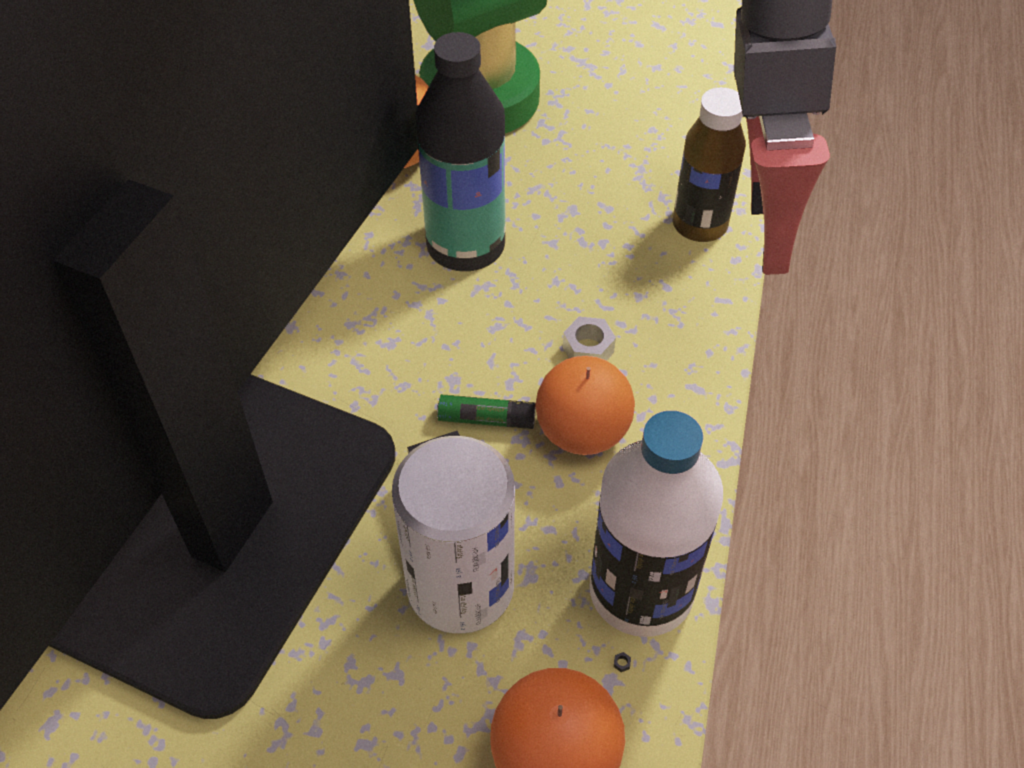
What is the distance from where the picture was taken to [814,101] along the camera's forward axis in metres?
0.593

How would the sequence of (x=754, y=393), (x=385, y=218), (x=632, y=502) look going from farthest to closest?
(x=754, y=393) → (x=385, y=218) → (x=632, y=502)

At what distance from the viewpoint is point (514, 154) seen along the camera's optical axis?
3.101ft

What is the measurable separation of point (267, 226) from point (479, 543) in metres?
0.221

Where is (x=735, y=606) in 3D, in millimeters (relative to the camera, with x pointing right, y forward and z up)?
(300, 1550, -299)

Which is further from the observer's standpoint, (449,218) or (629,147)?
(629,147)

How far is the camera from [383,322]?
2.753 feet

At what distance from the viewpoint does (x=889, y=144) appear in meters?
2.093

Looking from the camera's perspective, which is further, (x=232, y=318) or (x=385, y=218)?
(x=385, y=218)

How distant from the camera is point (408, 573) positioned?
0.660 m

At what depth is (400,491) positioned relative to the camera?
61.2 centimetres

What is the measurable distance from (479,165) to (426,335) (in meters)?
0.129

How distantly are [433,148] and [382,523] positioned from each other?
0.253 meters

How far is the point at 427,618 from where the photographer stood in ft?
2.253

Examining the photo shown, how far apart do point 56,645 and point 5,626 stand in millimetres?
128

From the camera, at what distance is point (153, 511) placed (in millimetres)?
733

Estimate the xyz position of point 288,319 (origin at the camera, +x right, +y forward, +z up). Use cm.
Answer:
(-14.1, 72.9, 4.1)
